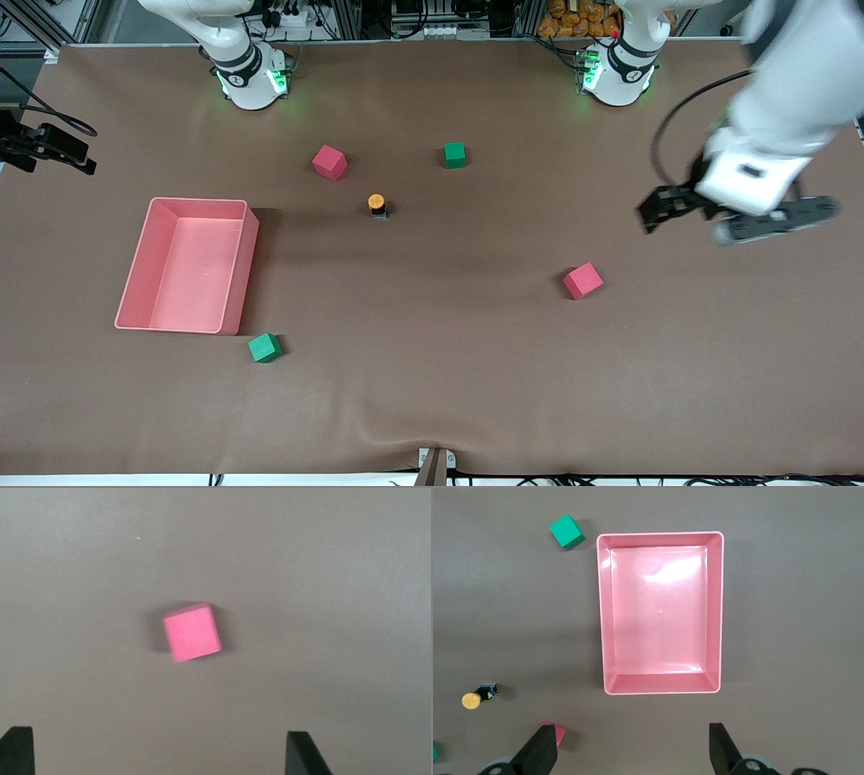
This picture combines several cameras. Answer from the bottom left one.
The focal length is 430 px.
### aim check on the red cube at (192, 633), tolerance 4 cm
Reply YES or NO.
YES

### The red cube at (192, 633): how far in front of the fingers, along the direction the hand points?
Estimated 15 in.

